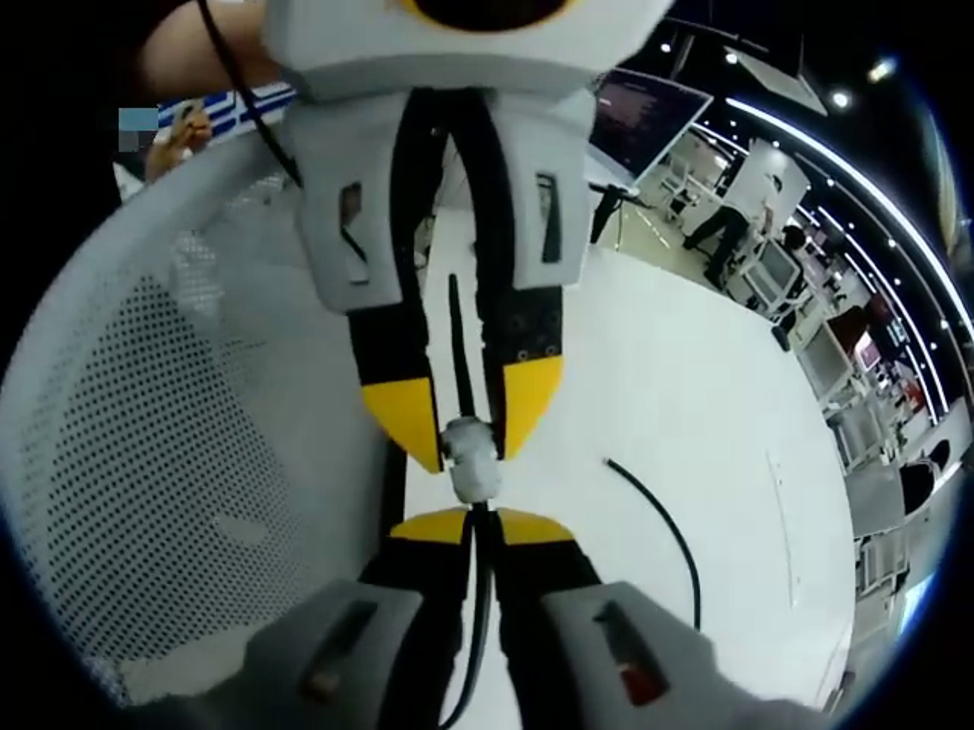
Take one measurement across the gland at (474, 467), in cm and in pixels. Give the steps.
True size ≈ 3.2 cm
Edge pixels: (461, 417), (483, 502)
Size in pixels = √((483 − 461)² + (502 − 417)²) = 88 px
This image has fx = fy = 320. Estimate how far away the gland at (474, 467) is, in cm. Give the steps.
Distance = focal length × true size ÷ size in pixels = 320 × 3.2 ÷ 88 = 11.6 cm
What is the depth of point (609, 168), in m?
0.469
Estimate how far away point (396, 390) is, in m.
0.091
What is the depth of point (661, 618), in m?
0.043
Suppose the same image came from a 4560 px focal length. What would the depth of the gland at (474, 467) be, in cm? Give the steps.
Distance = focal length × true size ÷ size in pixels = 4560 × 3.2 ÷ 88 = 165.8 cm
